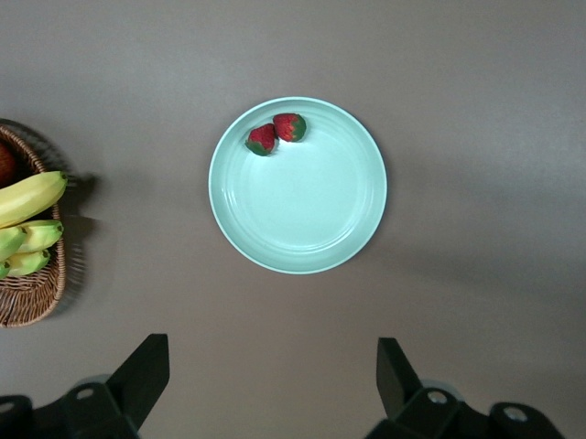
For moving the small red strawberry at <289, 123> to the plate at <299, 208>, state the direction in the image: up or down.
down
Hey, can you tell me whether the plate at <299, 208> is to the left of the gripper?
No
